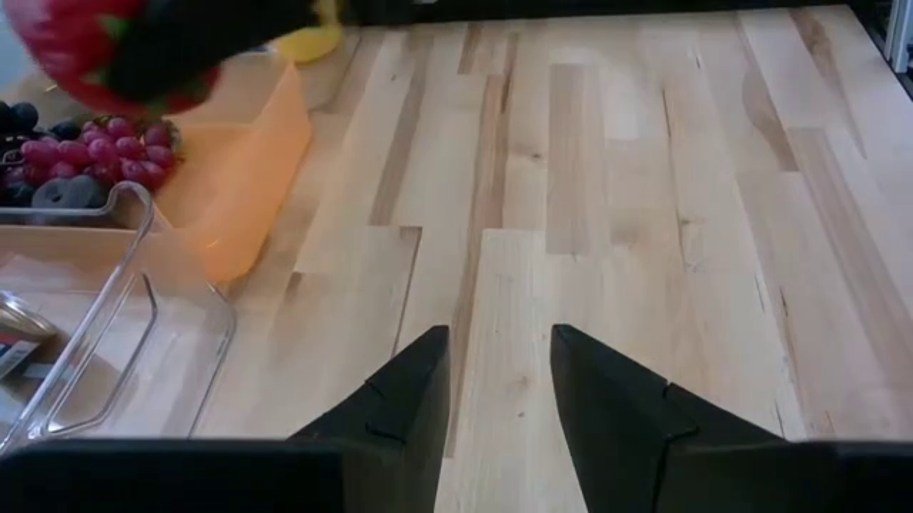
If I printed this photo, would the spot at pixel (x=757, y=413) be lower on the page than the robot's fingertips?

Yes.

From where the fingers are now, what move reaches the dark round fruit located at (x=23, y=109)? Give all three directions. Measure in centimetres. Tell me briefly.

About 35.1 centimetres left, 4.5 centimetres up and 27.6 centimetres forward.

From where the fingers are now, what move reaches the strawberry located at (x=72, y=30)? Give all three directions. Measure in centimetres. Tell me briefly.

About 14.4 centimetres left, 7.6 centimetres up and 7.7 centimetres forward.

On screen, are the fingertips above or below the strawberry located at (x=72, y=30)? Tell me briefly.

The fingertips appear below the strawberry located at (x=72, y=30) in the picture.

